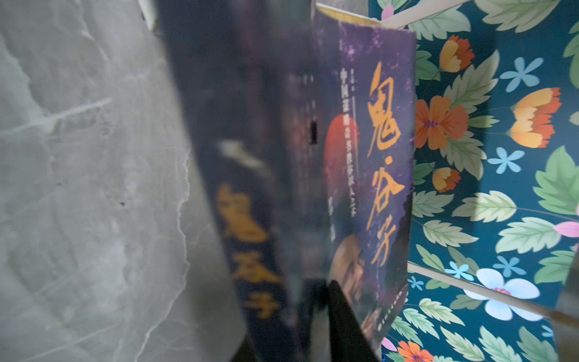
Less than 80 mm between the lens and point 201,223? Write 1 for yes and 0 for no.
0
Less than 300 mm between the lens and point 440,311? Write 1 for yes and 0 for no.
0
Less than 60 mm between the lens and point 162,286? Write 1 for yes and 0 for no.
0
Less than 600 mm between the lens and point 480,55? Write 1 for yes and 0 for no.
1
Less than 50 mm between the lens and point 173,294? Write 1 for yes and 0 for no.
0
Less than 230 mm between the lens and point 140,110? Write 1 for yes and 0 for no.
1
